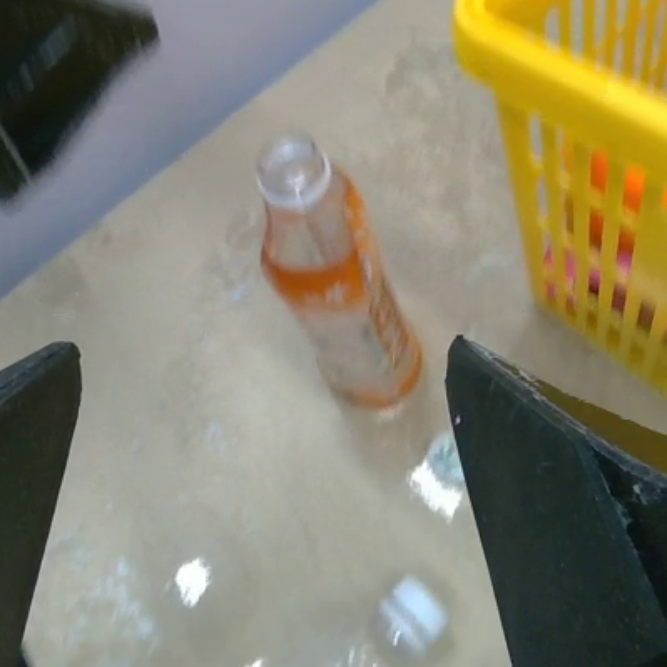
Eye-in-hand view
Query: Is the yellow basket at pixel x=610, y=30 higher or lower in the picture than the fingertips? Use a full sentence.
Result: The yellow basket at pixel x=610, y=30 is higher in the picture.
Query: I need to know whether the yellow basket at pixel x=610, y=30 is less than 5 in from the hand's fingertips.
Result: no
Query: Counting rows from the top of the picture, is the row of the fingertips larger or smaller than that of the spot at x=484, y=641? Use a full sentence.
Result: The row number is smaller for the fingertips.
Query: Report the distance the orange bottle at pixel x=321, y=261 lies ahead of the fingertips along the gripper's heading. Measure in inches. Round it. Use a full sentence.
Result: The gripper's remaining advance to be level with the orange bottle at pixel x=321, y=261 is 4 in.
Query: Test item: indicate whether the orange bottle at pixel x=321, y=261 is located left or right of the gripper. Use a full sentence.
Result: With the gripper as reference, the orange bottle at pixel x=321, y=261 sits to the right.
